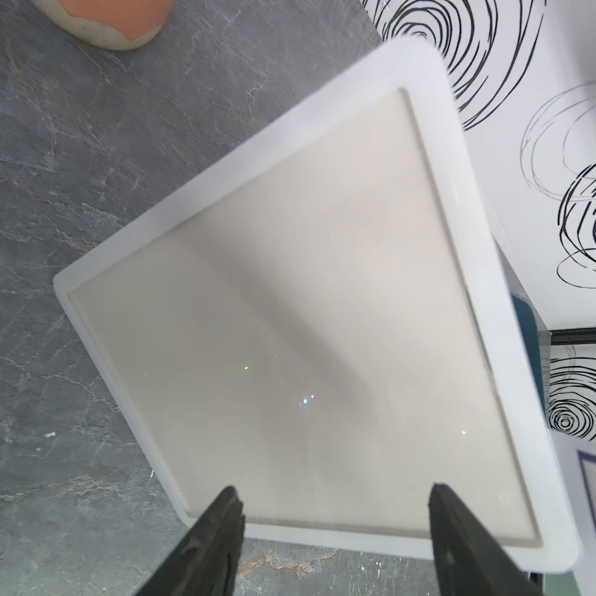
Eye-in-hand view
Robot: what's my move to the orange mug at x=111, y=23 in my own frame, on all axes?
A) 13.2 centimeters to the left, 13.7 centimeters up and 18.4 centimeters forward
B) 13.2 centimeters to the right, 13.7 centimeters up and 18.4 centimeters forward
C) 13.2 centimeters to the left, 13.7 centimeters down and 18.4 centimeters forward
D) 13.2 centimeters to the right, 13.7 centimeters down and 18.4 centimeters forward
A) 13.2 centimeters to the left, 13.7 centimeters up and 18.4 centimeters forward
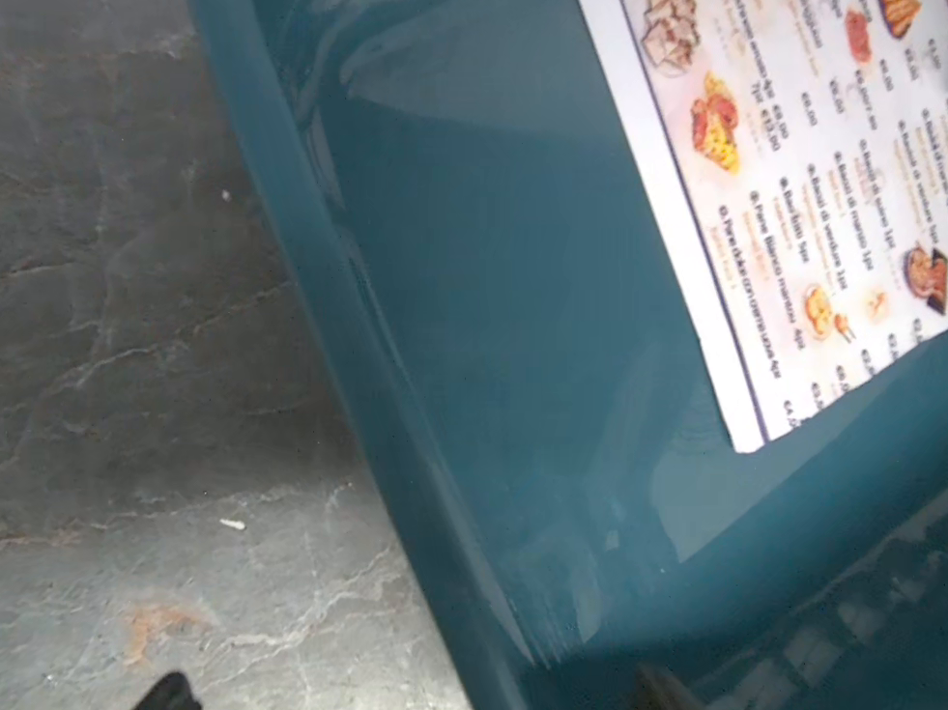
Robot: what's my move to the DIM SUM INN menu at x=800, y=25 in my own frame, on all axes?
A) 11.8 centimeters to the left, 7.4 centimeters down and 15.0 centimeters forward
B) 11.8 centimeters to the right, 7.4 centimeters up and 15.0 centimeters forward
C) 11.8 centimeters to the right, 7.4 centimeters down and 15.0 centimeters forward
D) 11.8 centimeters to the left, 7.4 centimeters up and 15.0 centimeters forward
B) 11.8 centimeters to the right, 7.4 centimeters up and 15.0 centimeters forward
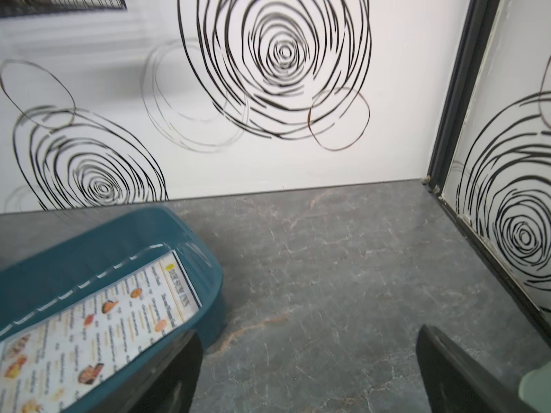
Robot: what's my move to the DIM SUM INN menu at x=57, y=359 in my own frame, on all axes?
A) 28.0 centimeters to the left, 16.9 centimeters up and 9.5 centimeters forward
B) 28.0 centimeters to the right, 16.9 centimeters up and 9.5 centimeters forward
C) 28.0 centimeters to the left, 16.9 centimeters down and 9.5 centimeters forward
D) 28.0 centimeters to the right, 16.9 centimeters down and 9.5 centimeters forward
C) 28.0 centimeters to the left, 16.9 centimeters down and 9.5 centimeters forward
